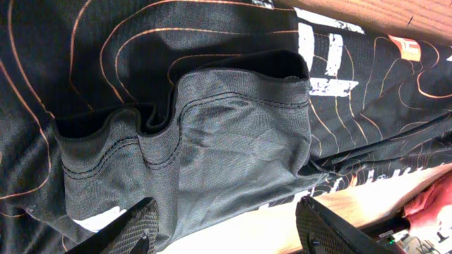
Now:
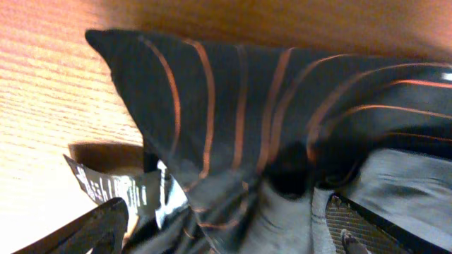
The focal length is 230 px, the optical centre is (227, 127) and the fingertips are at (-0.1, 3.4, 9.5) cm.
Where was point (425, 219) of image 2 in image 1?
[244, 132]
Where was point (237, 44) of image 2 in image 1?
out of view
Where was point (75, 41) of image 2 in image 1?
out of view
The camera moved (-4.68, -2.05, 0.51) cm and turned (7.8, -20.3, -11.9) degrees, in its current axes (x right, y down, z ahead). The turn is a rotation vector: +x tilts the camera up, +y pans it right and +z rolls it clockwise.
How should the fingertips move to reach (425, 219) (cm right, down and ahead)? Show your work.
Match in image 1: (244, 132)
Lens distortion: small
With the camera's turn undone = (244, 132) rotated by (-7.8, 20.3, 11.9) degrees = (327, 179)
Disparity in x = 327 - 425 = -98 px
Pixels from centre = 327 - 227 = 100 px
Depth = (focal length × move right - pixels from centre × move ahead) / disparity = (230 × (-4.68) - 100 × 0.51) / (-98) = (-1076.4 - 51) / (-98) = -1127.4 / (-98) = 11.5 cm
Right of the camera = (x - centre x) × depth / focal length = (425 - 227) × 11.5 / 230 = 9.9 cm
Down from the camera = (y - centre y) × depth / focal length = (219 - 127) × 11.5 / 230 = 4.6 cm
From the fingertips = (right, down, depth) - fingertips = (9.9, 4.6, 11.5) - (-0.1, 3.4, 9.5) = (10.0, 1.2, 2.0) cm
Between the fingers? no
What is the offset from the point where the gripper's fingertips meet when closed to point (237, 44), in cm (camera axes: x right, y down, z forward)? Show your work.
Match in image 1: out of view, so can't triangulate
Estimated depth ≈ 9.0 cm
Right of the camera = (x - centre x) × depth / focal length = (237 - 227) × 9.0 / 230 = 0.4 cm
Down from the camera = (y - centre y) × depth / focal length = (44 - 127) × 9.0 / 230 = -3.2 cm
From the fingertips = (right, down, depth) - fingertips = (0.4, -3.2, 9.0) - (-0.1, 3.4, 9.5) = (0.5, -6.6, -0.5) cm
Between the fingers? no
